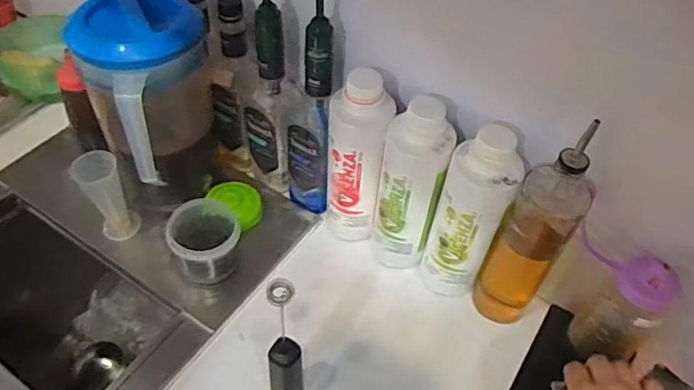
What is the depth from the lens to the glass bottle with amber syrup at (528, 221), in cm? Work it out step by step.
Edge pixels: (600, 121), (479, 313)
Real size parallel to the image plane ≈ 25.8 cm
Apparent size = √((600 − 479)² + (313 − 121)²) = 227 px
Focal length ≈ 560 px
Depth = focal length × real size / apparent size = 560 × 25.8 / 227 = 63.6 cm
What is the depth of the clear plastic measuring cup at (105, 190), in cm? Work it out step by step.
Edge pixels: (84, 153), (133, 236)
Real size parallel to the image plane ≈ 12.8 cm
Apparent size = √((133 − 84)² + (236 − 153)²) = 96 px
Depth = focal length × real size / apparent size = 560 × 12.8 / 96 = 74.7 cm
